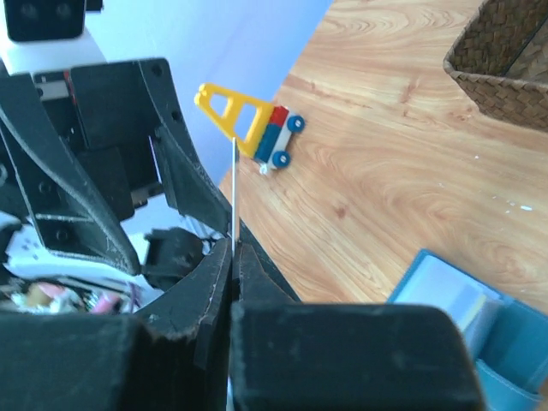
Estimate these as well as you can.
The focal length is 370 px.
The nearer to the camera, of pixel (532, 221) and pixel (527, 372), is pixel (527, 372).
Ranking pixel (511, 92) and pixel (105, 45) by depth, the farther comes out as pixel (105, 45).
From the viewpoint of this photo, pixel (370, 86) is 522 mm away.
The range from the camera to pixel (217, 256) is 119 mm.
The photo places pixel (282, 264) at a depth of 513 mm.
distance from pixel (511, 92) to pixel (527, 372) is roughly 198 mm
